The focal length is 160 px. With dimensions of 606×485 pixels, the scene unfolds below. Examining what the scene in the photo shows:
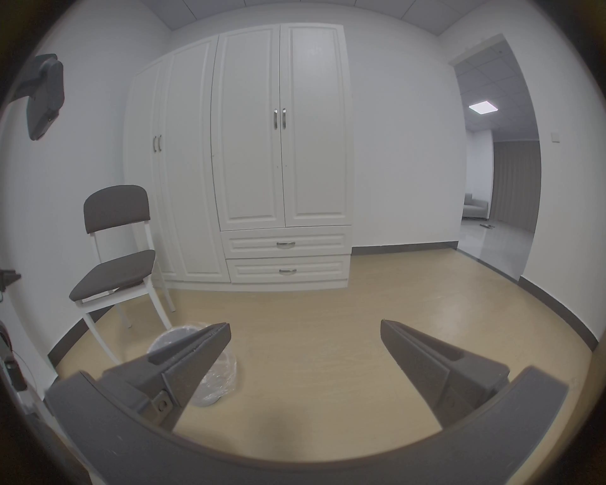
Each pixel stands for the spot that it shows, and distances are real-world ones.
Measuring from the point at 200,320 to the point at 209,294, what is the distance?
27.0 cm

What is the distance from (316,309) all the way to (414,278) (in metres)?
0.840

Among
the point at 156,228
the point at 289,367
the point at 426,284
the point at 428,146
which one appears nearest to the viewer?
the point at 289,367

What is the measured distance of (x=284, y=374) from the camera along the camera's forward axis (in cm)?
53.7

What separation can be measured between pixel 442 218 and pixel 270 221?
73.12 inches

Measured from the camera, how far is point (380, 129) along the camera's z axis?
47.53 inches

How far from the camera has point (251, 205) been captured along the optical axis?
35.09 inches

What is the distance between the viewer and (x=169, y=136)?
2.349 ft

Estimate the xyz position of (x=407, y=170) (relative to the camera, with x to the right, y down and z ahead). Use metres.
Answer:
(1.000, -0.693, 1.327)

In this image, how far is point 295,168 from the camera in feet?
2.740

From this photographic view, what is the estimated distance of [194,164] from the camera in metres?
0.793

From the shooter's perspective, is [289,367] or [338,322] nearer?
[289,367]

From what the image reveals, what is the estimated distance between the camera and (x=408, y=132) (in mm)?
1205

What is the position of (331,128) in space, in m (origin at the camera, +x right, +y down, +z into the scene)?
(0.155, -0.614, 0.766)

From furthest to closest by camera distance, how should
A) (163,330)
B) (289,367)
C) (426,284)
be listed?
1. (426,284)
2. (163,330)
3. (289,367)

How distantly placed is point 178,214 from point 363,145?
5.031ft

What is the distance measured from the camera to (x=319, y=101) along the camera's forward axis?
71.3 cm

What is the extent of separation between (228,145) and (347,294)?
3.781ft

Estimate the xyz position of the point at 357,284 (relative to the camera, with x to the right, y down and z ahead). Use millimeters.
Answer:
(395, 302, 1122)

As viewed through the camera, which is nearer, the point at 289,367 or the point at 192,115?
the point at 289,367

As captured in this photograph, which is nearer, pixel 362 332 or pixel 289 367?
pixel 289 367

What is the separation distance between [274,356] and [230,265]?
0.626 metres

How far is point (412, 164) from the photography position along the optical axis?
1.308 meters
